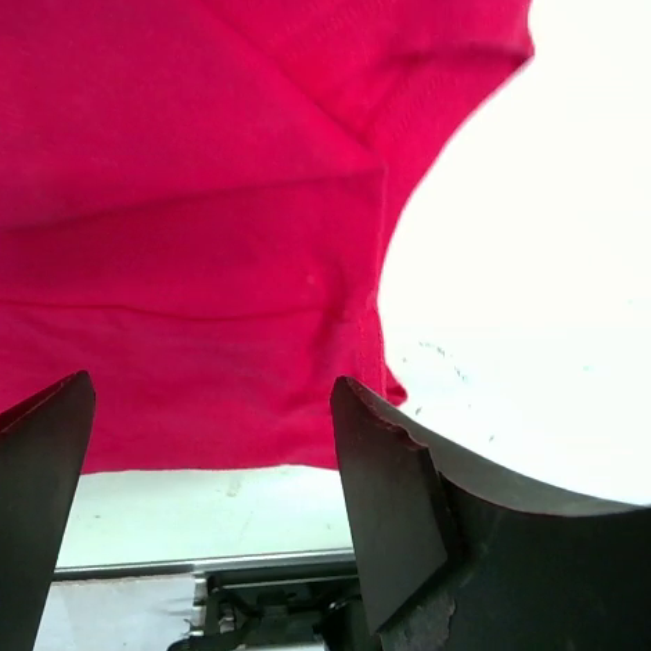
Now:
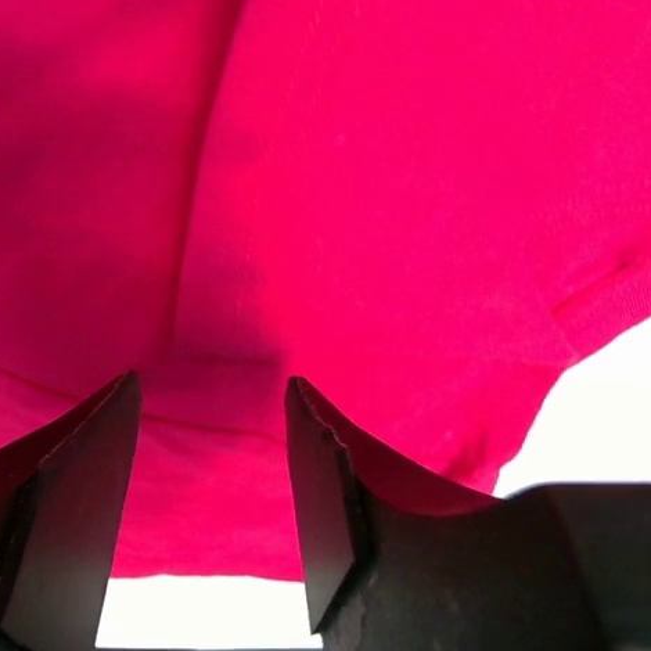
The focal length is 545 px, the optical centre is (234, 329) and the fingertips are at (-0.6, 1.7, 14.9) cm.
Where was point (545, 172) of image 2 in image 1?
out of view
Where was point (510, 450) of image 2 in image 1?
[370, 281]
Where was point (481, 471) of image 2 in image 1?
[350, 309]
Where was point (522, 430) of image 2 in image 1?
[375, 256]
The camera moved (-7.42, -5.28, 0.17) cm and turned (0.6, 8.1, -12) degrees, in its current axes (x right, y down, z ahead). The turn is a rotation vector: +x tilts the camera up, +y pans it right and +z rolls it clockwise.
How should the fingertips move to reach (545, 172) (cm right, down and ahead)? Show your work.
In image 1: out of view, so can't triangulate
Depth by eye ≈ 13.6 cm
Right of the camera ≈ 7.9 cm
Down from the camera ≈ -4.0 cm
From the fingertips = (right, down, depth) - fingertips = (7.9, -4.0, 13.6) - (-0.6, 1.7, 14.9) = (8.5, -5.7, -1.3) cm
Between the fingers? no
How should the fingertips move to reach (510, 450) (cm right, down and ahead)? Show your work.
In image 1: (370, 281)
Lens distortion: small
Corrected for the turn = (370, 281) rotated by (-0.6, -8.1, 12) degrees = (297, 309)
Disparity in x = 297 - 510 = -213 px
Pixels from centre = 297 - 234 = 63 px
Depth = (focal length * move right - pixels from centre * move ahead) / disparity = (545 * (-7.42) - 63 * 0.17) / (-213) = (-4043.9 - 10.71) / (-213) = -4054.61 / (-213) = 19.0 cm
Right of the camera = (x - centre x) * depth / focal length = (510 - 234) * 19.0 / 545 = 9.6 cm
Down from the camera = (y - centre y) * depth / focal length = (450 - 329) * 19.0 / 545 = 4.2 cm
From the fingertips = (right, down, depth) - fingertips = (9.6, 4.2, 19.0) - (-0.6, 1.7, 14.9) = (10.2, 2.5, 4.1) cm
Between the fingers? no
